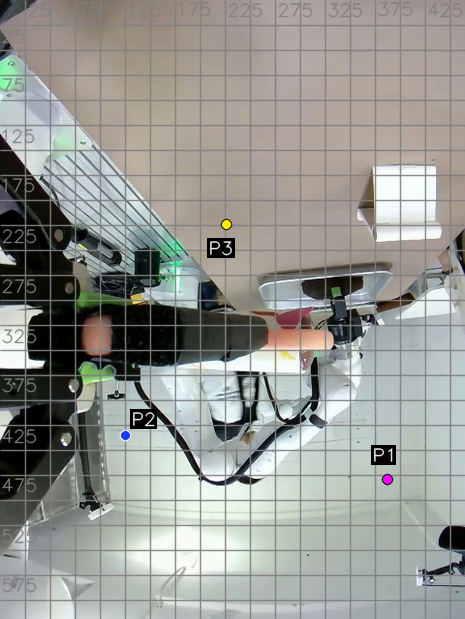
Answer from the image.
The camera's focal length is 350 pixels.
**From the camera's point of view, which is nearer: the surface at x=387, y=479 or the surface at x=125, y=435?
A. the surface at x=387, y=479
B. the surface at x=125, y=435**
A

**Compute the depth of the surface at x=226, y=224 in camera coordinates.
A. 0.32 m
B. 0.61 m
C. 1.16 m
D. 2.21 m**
B

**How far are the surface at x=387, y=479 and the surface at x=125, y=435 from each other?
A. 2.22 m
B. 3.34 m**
B

